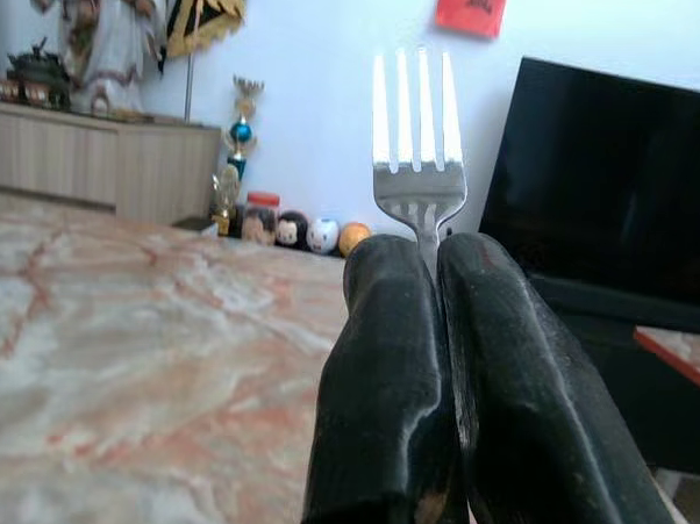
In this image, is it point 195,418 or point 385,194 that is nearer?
point 385,194

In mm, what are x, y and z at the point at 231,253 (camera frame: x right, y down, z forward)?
(-194, -14, 760)

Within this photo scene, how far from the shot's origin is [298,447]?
1.086 ft

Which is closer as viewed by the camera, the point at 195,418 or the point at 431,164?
the point at 431,164

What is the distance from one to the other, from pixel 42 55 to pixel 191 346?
3.135 ft

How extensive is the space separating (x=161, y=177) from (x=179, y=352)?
781mm

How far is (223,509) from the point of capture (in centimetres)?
26.8

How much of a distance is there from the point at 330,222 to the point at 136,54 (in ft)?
2.280

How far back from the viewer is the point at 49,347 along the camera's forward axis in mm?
400

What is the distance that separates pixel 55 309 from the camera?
0.466m

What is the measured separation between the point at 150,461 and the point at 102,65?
1.161 meters

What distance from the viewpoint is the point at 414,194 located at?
11.5 centimetres

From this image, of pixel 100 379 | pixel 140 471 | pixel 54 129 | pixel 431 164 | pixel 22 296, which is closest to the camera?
pixel 431 164

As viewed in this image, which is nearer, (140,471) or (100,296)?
(140,471)

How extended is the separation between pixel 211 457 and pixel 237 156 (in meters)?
1.248

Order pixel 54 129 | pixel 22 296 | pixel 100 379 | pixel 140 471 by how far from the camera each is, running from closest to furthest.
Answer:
pixel 140 471, pixel 100 379, pixel 22 296, pixel 54 129

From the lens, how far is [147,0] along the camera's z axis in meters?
1.164

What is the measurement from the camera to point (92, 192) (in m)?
0.930

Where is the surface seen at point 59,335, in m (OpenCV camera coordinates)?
(-0.264, 0.066, 0.421)

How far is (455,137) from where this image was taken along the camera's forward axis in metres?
0.122

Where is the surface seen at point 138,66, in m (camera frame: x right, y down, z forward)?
(-0.564, -0.522, 1.223)

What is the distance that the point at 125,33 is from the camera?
1157 millimetres

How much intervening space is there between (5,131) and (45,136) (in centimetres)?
8.1
